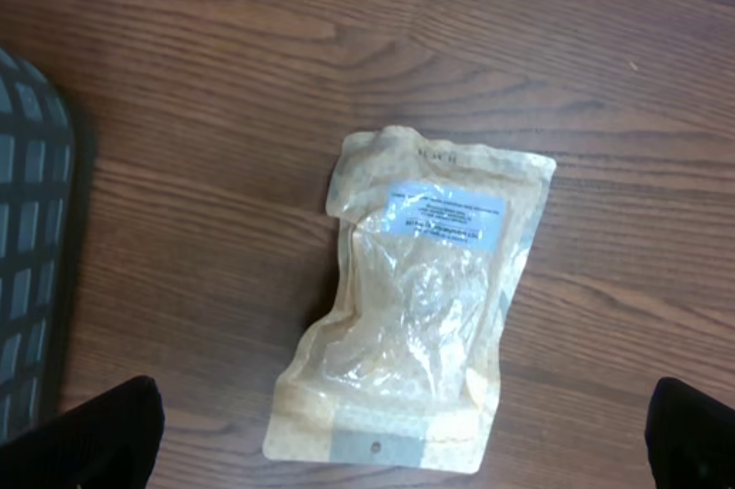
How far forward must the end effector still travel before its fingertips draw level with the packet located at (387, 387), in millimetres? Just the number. 153
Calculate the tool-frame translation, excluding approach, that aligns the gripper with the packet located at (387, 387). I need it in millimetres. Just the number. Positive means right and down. [-6, 140]
